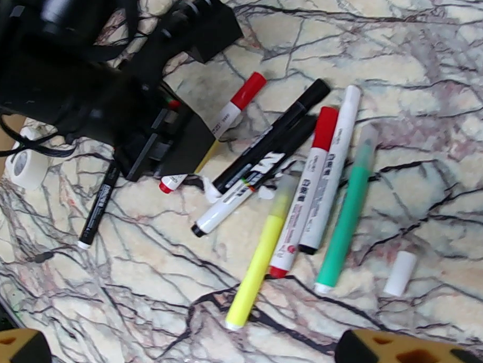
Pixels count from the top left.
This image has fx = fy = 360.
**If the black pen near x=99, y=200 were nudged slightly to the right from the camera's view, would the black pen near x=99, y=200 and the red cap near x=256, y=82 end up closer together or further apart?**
closer together

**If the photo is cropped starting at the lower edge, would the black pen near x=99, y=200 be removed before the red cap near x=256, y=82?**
yes

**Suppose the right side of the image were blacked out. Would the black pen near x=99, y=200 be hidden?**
no

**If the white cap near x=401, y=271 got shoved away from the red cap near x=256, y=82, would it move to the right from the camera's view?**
yes

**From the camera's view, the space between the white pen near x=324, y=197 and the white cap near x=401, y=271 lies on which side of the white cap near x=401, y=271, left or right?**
left

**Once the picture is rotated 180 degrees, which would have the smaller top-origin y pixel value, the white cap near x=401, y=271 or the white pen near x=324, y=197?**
the white cap

